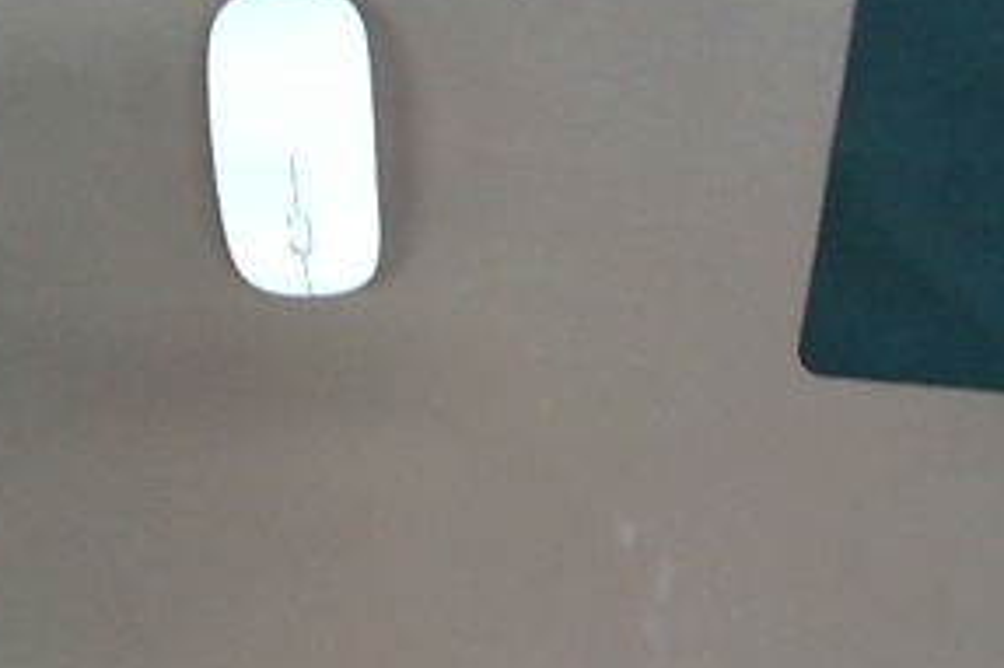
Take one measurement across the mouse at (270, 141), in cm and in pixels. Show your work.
Physical span ≈ 5.8 cm
Edge pixels: (213, 144), (373, 136)
Span in pixels = √((373 - 213)² + (144 - 136)²) = 160 px
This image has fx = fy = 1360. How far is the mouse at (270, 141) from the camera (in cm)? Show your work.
Depth = focal length × physical span / span in pixels = 1360 × 5.8 / 160 = 49.3 cm
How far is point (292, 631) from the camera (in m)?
0.566
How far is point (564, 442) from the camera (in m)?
0.532
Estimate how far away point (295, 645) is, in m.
0.568
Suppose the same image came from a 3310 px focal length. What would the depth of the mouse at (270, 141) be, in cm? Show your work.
Depth = focal length × physical span / span in pixels = 3310 × 5.8 / 160 = 120.0 cm
